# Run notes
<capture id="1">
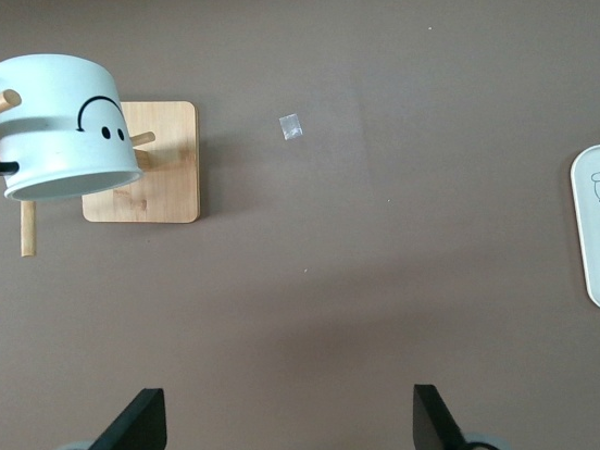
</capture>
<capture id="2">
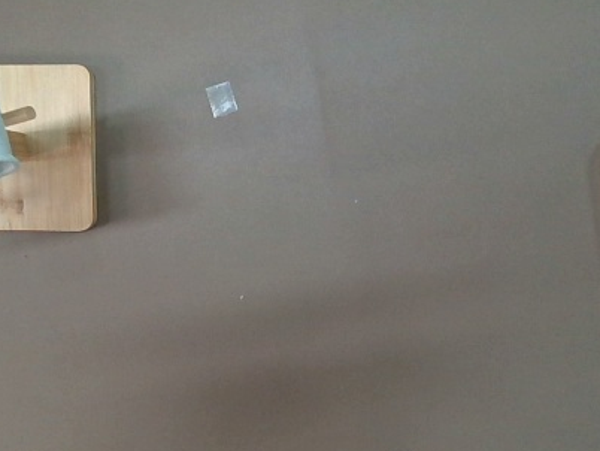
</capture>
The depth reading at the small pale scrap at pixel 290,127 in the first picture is 56 centimeters.
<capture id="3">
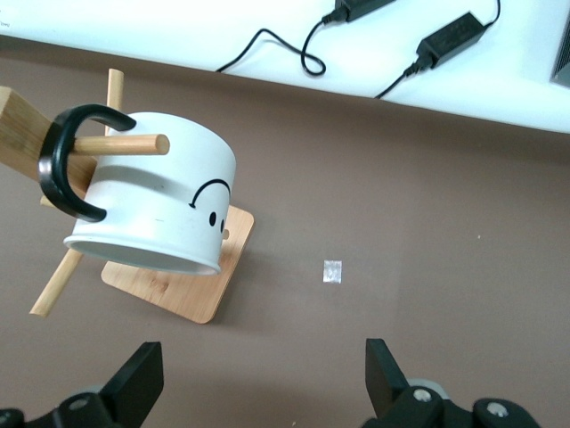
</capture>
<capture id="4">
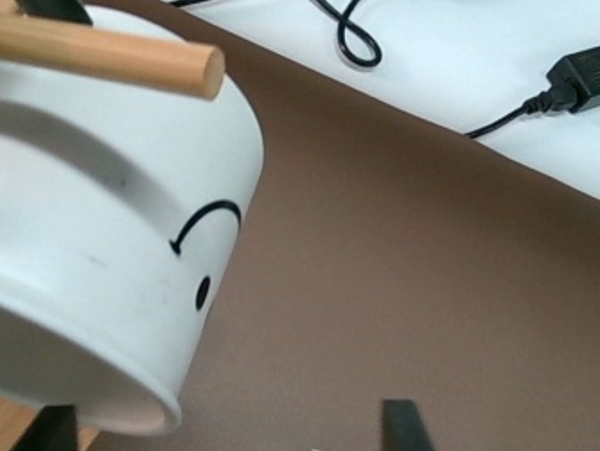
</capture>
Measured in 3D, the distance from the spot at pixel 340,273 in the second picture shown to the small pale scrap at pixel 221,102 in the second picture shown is 20 centimeters.
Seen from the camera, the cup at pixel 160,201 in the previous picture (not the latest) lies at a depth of 19 centimeters.
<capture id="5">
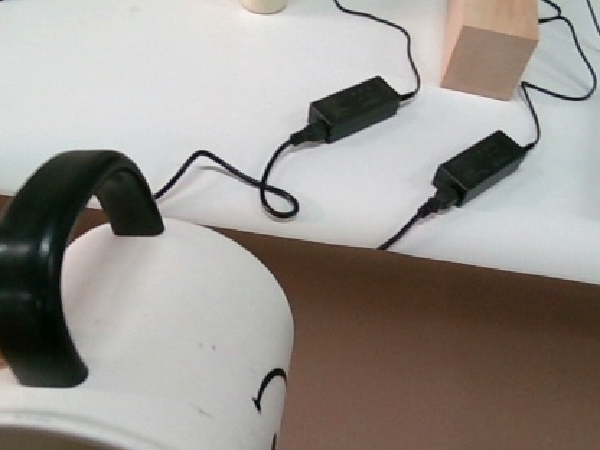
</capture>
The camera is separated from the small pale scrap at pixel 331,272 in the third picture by 47 centimeters.
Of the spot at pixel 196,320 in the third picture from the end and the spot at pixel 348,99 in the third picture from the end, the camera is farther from the spot at pixel 348,99 in the third picture from the end.
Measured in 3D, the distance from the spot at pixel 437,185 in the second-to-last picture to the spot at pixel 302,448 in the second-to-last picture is 22 centimeters.
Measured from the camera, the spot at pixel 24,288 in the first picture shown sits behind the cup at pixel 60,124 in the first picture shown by 32 centimeters.
